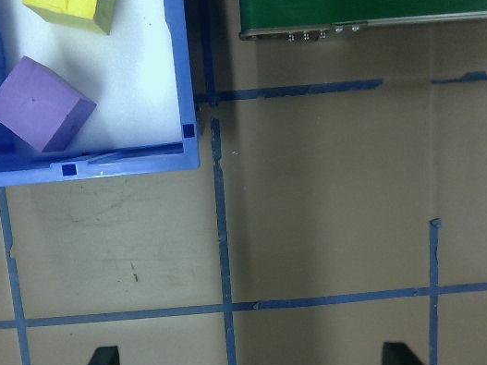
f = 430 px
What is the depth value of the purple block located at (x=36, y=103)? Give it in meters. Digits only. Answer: 0.365
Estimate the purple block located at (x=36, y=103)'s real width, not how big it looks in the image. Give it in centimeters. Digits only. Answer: 7.7
